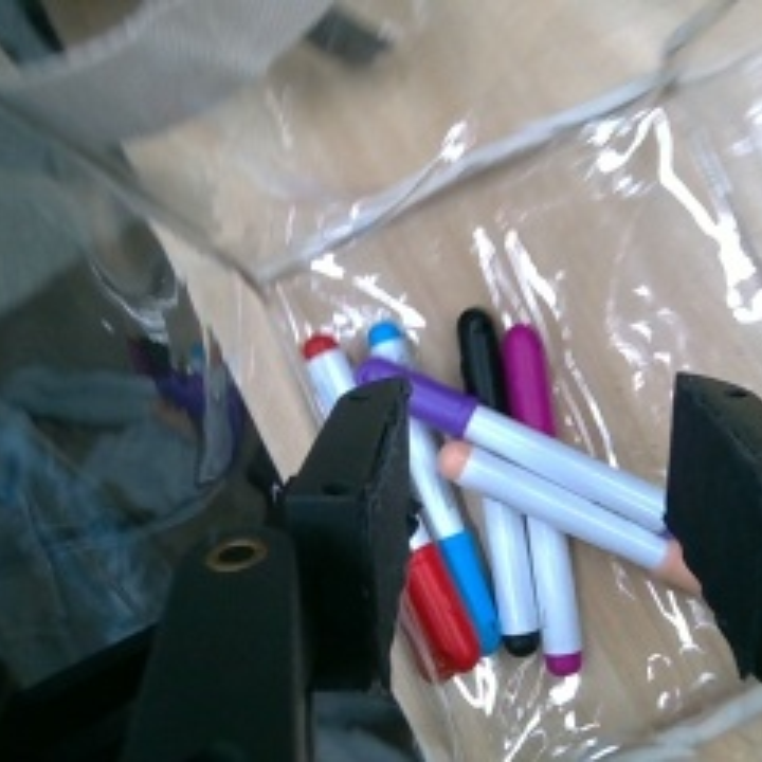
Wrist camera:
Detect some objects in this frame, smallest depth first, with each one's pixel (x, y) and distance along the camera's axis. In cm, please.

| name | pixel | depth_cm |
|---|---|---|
| magenta marker | [436, 404] | 25.8 |
| red marker | [442, 636] | 26.0 |
| blue marker | [439, 509] | 26.6 |
| magenta marker | [522, 350] | 27.2 |

